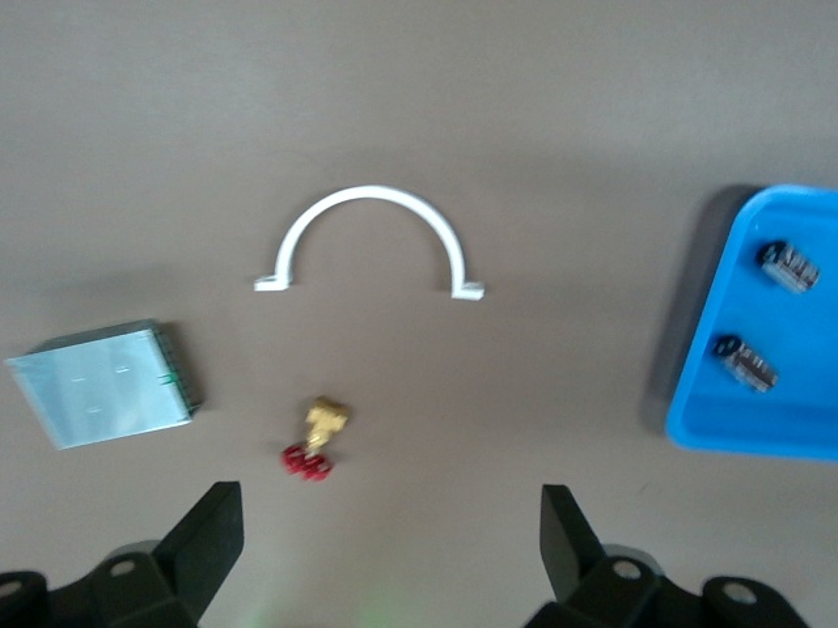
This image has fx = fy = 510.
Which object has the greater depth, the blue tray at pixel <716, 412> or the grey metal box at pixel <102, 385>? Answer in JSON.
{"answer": "blue tray"}
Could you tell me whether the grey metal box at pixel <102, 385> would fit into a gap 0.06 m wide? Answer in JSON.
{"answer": false}
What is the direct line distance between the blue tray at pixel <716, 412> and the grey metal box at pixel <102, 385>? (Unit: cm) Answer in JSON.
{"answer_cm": 60.4}
